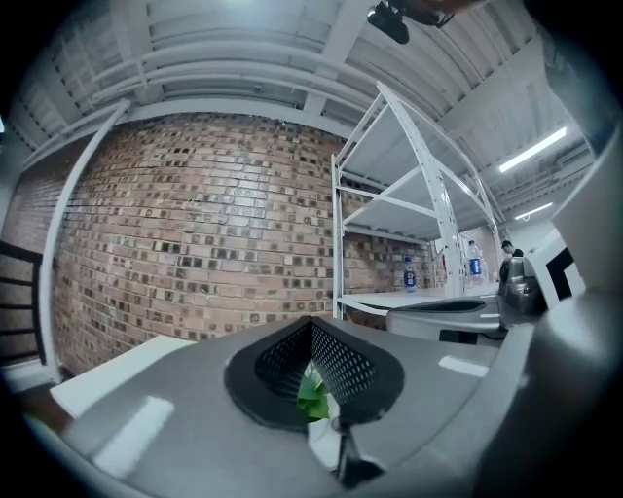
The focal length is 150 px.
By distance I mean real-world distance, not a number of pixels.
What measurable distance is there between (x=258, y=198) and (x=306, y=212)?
0.292 m

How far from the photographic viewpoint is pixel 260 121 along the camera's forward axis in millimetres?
934

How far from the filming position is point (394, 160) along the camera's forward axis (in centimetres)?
83.2

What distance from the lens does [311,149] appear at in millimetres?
1007

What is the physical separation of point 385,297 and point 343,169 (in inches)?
34.48

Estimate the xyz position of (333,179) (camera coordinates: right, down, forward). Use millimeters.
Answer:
(144, -460, 940)

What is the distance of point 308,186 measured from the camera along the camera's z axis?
36.19 inches

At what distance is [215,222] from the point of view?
69.5 centimetres

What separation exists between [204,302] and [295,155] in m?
1.071

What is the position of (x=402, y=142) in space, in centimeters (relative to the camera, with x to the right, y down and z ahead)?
(53.5, -62.2, 68.1)

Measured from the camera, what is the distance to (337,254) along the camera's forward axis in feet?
2.640

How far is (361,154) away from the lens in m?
0.823

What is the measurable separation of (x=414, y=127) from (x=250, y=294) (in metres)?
0.959

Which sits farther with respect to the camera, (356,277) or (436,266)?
(436,266)

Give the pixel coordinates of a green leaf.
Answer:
(311, 400)

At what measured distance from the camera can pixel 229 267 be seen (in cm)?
67.2

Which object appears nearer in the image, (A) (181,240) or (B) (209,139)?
(A) (181,240)

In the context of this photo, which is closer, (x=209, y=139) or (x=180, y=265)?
(x=180, y=265)
